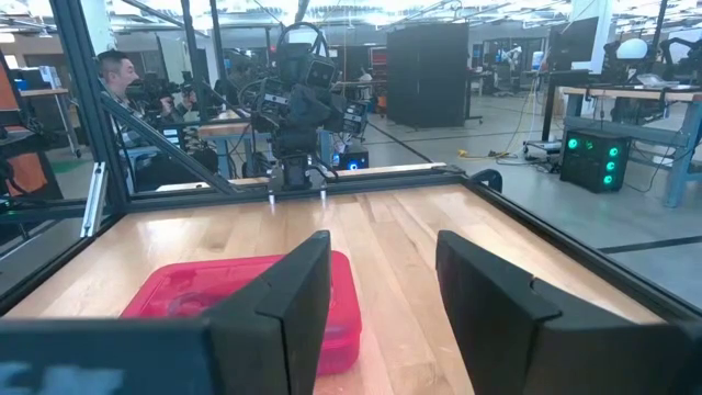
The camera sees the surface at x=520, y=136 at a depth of 486.4 cm.
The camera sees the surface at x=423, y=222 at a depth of 61.2 cm.
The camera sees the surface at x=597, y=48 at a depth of 352.1 cm.
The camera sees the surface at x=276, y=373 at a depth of 6.0 cm.
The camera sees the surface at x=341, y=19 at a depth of 489.4 cm.
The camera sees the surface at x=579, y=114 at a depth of 378.6 cm.
